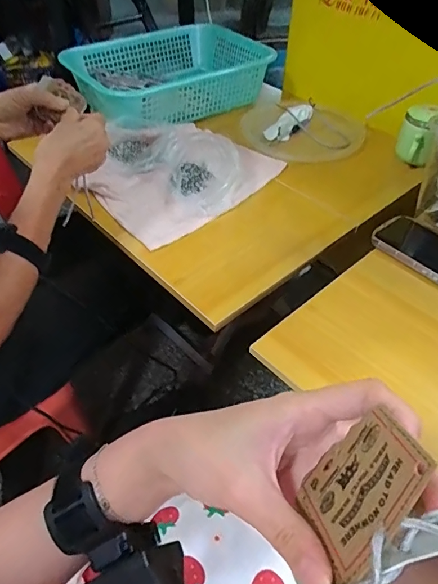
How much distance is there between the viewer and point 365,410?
20.2cm

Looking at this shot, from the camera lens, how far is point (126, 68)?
101.2cm

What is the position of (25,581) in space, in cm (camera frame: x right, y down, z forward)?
(-11.9, 17.7, 26.6)

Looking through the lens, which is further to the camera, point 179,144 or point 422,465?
point 179,144

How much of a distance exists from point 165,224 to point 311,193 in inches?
10.39

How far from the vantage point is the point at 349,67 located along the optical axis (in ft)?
3.109

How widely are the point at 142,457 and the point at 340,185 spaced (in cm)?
64.9

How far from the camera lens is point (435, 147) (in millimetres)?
552

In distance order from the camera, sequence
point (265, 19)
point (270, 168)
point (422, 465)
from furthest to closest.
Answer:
point (265, 19) → point (270, 168) → point (422, 465)

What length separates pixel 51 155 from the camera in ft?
1.643

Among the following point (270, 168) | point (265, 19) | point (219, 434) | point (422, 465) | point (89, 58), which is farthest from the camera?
point (265, 19)

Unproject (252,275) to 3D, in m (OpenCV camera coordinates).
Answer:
(0.046, -0.023, 0.603)

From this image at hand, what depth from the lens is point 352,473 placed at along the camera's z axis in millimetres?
196

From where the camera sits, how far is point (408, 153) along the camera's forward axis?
772 millimetres

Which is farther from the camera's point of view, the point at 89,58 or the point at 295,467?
the point at 89,58

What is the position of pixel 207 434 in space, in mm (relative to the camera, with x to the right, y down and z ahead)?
(-6, 75, 227)

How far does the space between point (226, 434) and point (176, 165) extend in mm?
615

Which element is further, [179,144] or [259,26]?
[259,26]

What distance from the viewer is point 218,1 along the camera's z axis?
1918 mm

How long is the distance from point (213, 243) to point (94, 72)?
57.8 centimetres

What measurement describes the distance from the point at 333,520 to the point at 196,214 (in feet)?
1.786

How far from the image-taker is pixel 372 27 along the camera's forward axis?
86.5 centimetres

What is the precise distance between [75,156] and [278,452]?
17.62 inches
